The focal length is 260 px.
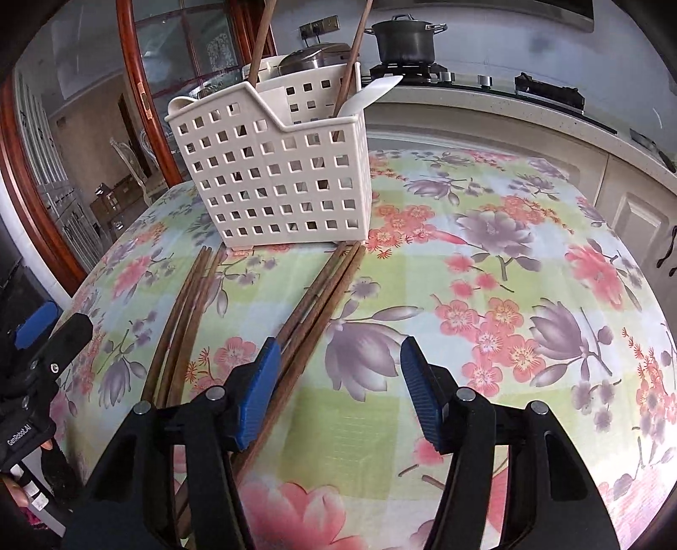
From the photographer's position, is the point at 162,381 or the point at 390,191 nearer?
the point at 162,381

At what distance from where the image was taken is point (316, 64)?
2.490 feet

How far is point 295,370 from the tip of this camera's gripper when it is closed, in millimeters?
36

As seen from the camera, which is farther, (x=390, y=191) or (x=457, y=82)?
(x=457, y=82)

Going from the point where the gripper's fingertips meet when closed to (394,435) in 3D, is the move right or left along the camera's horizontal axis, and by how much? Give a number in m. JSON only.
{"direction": "right", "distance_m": 0.026}

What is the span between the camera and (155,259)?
27.6cm

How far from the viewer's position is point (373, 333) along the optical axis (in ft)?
0.524

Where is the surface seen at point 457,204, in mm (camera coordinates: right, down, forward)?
(125, -80, 250)

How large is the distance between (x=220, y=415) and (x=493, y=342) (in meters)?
0.150

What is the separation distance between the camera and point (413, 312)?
0.166m

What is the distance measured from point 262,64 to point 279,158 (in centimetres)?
119.3

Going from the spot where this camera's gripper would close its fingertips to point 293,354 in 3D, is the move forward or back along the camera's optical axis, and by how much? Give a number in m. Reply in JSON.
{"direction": "forward", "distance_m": 0.026}

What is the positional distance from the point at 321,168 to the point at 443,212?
13.5 cm

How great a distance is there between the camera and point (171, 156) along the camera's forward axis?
1031 mm

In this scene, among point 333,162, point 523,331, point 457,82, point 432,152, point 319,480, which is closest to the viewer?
point 319,480

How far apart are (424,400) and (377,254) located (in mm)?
145

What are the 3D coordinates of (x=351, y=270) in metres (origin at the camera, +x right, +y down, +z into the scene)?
(0.009, -0.007, 0.199)

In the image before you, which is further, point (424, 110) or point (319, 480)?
point (424, 110)

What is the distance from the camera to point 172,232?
12.60 inches

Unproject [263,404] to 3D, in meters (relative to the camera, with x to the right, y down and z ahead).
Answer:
(-0.028, 0.046, 0.086)

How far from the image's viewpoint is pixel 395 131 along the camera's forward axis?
588mm

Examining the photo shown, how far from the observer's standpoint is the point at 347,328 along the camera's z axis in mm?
166

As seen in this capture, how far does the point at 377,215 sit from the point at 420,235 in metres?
0.053

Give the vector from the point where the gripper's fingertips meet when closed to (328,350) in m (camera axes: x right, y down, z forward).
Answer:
(-0.008, 0.007, 0.027)

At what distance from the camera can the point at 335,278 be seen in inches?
7.71

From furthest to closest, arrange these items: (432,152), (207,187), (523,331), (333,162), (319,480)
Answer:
(432,152) > (207,187) > (333,162) > (523,331) > (319,480)

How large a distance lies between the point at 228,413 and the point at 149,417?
1.05 inches
